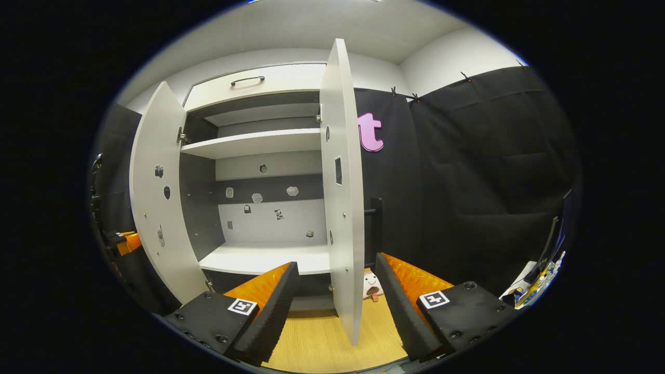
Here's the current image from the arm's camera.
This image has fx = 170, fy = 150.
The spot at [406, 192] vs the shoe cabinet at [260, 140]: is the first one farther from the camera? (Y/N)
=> Y
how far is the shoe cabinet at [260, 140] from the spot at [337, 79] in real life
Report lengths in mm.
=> 302 millimeters
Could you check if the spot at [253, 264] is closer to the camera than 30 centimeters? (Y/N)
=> N
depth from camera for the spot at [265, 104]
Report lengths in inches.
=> 17.3 inches
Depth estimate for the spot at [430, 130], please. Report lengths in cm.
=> 95.8 centimeters
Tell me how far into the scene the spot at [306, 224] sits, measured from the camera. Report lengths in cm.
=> 71.2 centimeters
